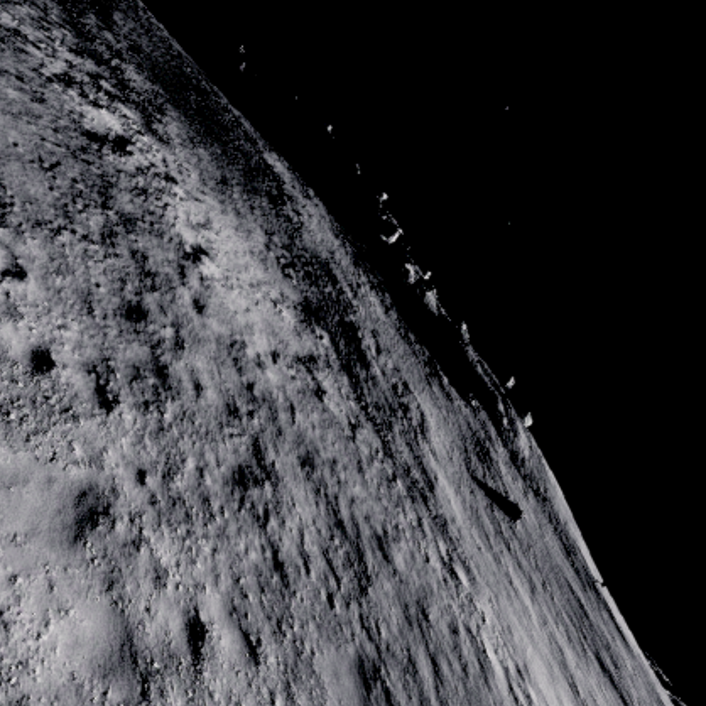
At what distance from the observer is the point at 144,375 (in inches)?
386

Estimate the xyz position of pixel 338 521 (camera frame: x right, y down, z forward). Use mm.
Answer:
(-338, 4206, 13449)

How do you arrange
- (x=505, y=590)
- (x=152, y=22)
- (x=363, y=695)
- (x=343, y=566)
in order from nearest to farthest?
1. (x=363, y=695)
2. (x=343, y=566)
3. (x=505, y=590)
4. (x=152, y=22)

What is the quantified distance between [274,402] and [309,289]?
16.5 m

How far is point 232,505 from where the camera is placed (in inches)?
368

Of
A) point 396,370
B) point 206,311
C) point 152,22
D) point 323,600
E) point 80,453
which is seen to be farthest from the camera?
point 152,22

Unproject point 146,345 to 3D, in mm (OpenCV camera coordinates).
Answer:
(-3994, -140, 10704)

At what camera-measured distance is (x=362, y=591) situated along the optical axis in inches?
462

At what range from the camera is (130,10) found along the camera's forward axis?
40.1 metres

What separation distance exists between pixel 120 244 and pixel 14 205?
322 centimetres

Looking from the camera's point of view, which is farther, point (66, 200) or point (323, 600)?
point (66, 200)

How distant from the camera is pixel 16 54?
15.4m

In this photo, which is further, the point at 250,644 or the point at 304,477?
the point at 304,477

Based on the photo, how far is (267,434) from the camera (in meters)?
13.2

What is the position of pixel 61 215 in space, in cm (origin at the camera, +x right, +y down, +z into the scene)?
(-586, -277, 1128)

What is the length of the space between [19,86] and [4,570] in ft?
44.6

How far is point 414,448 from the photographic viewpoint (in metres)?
29.1

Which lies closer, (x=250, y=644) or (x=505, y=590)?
(x=250, y=644)

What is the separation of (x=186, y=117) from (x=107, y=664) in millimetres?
33410

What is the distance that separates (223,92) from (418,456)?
43.1 meters

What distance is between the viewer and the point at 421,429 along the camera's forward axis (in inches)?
1318

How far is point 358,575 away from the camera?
1223cm

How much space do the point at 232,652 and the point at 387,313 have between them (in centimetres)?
4358
